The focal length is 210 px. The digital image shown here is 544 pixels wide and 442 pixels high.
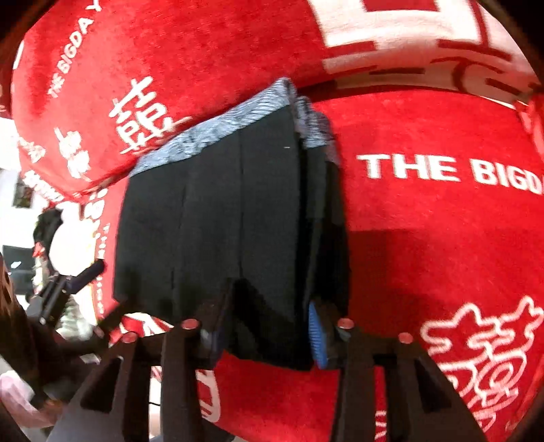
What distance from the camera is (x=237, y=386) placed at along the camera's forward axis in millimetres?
190

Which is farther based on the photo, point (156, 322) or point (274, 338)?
point (156, 322)

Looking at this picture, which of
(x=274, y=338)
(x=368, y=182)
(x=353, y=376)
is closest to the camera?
(x=353, y=376)

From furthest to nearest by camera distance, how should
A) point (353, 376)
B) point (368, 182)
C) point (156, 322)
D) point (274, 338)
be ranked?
point (156, 322) > point (368, 182) > point (274, 338) > point (353, 376)

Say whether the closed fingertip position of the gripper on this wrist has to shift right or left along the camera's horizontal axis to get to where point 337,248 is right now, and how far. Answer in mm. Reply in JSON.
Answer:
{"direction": "right", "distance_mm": 46}

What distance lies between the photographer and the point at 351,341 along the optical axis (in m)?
0.066

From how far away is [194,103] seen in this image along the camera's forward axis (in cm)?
21.7

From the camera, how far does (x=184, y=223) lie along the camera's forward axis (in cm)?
17.1

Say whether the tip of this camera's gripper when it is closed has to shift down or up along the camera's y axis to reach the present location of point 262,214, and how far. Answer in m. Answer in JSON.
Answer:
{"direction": "up", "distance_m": 0.047}

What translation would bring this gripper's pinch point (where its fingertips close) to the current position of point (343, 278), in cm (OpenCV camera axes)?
(5.1, -0.4, 0.6)

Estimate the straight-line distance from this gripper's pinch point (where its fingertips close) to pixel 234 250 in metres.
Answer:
0.034

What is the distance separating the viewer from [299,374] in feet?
0.533

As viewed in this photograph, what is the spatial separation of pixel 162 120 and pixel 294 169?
0.797 ft

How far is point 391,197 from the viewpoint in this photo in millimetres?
155

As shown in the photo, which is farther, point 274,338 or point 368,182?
point 368,182

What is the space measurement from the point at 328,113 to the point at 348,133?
38 mm

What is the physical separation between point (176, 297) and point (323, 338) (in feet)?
0.435

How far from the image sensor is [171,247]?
7.06 inches

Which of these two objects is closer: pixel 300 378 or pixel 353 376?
pixel 353 376

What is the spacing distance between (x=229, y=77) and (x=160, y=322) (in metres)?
0.347

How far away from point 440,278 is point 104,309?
657 mm

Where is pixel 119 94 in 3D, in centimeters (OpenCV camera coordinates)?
(-23.1, -21.4, 21.1)

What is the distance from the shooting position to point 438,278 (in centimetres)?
12.2

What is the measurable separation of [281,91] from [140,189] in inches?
7.70

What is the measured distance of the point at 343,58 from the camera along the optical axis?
0.452ft

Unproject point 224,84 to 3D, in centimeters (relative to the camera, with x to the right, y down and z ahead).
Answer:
(-4.8, -16.5, 18.9)

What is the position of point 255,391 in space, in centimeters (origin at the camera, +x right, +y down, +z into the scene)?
(-1.3, 17.4, 17.9)
